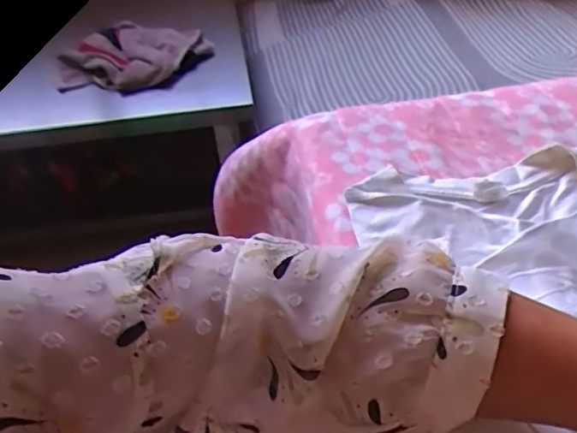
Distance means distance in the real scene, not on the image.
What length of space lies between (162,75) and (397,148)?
2.525 ft

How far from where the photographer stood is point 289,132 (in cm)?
56.6

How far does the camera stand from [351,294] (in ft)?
0.901

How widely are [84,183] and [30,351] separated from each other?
1265 mm

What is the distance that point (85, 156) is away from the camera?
1285mm

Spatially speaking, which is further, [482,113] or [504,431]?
[482,113]

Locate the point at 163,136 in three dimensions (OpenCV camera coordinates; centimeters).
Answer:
(-24.8, -15.8, 111.9)

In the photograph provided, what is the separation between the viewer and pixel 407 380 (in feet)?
0.861

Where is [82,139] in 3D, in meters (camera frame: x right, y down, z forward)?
(-0.401, -0.151, 1.103)

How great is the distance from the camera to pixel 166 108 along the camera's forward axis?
111.2cm

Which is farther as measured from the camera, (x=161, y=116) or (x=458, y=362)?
(x=161, y=116)

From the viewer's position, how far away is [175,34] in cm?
119.9

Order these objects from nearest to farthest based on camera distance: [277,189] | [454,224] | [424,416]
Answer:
[424,416] < [454,224] < [277,189]

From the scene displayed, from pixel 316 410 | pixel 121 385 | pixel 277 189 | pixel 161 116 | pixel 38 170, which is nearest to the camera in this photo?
pixel 121 385

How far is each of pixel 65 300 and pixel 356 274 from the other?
0.437ft

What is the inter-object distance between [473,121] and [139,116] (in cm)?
71.6

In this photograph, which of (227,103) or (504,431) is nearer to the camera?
(504,431)

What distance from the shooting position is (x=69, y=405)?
9.20 inches

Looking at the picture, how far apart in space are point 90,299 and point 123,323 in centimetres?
1.9

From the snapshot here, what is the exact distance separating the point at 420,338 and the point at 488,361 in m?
0.031

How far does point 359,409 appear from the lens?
27.3 centimetres

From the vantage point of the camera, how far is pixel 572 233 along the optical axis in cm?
40.1

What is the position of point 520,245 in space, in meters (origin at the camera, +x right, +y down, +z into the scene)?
(0.160, 0.020, 0.391)
